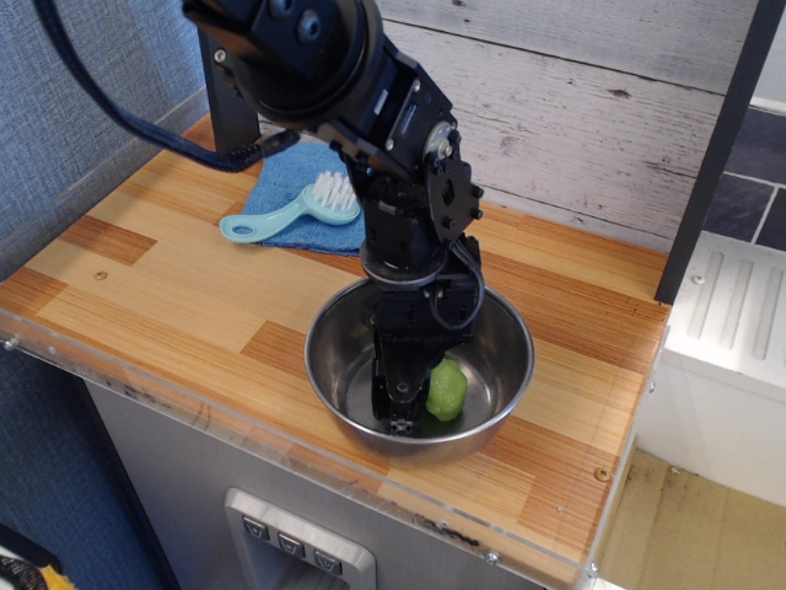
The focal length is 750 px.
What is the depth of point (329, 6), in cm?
20.1
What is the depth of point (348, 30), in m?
0.21
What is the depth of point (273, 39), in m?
0.19
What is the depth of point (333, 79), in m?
0.21
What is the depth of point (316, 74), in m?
0.21
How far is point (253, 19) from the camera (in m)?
0.18
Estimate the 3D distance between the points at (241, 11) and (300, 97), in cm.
3.4
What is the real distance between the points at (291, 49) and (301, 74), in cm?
0.9
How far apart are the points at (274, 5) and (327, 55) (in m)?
0.03
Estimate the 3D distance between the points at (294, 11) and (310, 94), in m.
0.03
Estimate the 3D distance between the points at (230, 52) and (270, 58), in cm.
2.2
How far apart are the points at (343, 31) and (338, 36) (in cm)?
0.2
